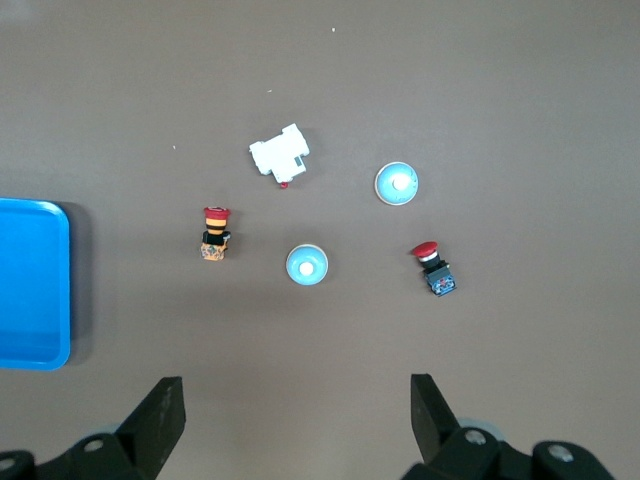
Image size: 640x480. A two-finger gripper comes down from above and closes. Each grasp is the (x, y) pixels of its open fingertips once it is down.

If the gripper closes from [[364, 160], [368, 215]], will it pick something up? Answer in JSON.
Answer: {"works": false, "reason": "misses"}

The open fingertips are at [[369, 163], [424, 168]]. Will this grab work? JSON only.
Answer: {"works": false, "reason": "slips"}

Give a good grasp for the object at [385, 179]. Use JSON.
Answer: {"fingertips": [[393, 156], [398, 212]]}

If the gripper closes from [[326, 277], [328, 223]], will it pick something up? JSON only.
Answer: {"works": false, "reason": "slips"}

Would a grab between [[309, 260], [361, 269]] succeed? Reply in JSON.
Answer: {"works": false, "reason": "finger_hits_object"}

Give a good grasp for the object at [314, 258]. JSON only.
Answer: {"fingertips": [[282, 256], [333, 269]]}

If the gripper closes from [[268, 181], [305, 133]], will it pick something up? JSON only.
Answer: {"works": true}

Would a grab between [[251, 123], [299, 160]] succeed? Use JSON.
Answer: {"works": false, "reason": "finger_hits_object"}

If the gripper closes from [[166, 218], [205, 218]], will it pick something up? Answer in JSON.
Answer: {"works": false, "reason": "misses"}

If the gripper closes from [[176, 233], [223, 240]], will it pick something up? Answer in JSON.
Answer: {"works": false, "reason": "finger_hits_object"}

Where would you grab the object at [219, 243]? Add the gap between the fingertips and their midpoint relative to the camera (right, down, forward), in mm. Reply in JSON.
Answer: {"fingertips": [[200, 231], [237, 234]], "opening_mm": 56, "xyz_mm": [-158, -13, 590]}

